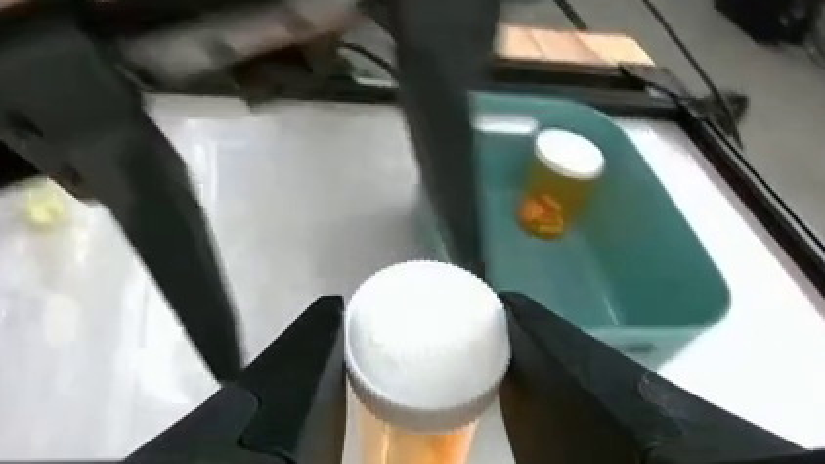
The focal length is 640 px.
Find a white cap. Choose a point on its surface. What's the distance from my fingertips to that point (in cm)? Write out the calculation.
Where the fingertips would meet: pixel (431, 325), depth ≈ 10.9 cm
White cap: pixel (425, 314), depth ≈ 9.7 cm
Forward = object depth − fingertip depth = 9.7 − 10.9 = -1.2 cm
Right of the fingertips ≈ -0.2 cm
Down from the fingertips ≈ -0.4 cm
Distance = √(forward² + right² + down²) = √((-1.2)² + (-0.2)² + (-0.4)²) = 1.3 cm
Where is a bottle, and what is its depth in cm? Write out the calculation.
Location: (567, 161)
Opposite edges: (549, 237), (574, 134)
Size in pixels = √((574 − 549)² + (237 − 134)²) = 106 px
Actual size ≈ 7.4 cm
Depth = focal length × actual size / size in pixels = 640 × 7.4 / 106 = 44.7 cm
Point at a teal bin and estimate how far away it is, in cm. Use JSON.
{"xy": [624, 278], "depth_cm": 40.8}
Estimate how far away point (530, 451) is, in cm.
9.3
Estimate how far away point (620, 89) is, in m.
0.63
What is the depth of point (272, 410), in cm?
6.7
